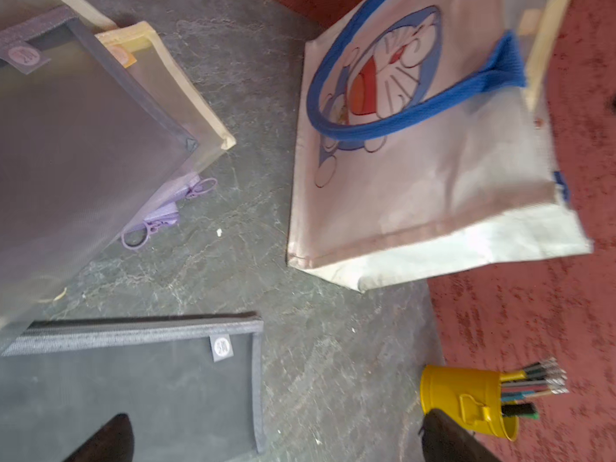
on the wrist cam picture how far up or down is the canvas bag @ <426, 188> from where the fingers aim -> 2.8 centimetres up in the wrist view.
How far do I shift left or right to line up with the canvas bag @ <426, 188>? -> Roughly 12.1 centimetres right for the canvas bag @ <426, 188>.
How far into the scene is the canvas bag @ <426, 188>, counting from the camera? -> It's about 24.2 centimetres away.
